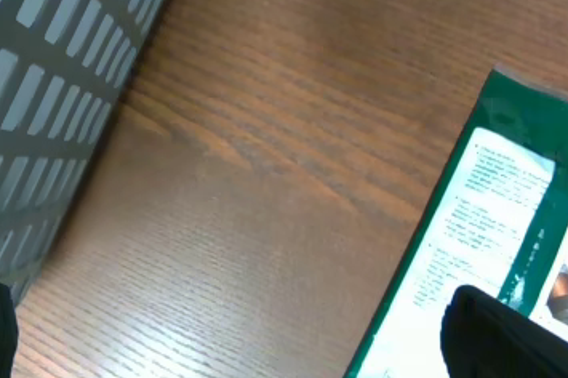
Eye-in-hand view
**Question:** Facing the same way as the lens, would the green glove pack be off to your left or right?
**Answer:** Right

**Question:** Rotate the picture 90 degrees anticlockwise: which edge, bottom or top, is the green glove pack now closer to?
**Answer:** Top

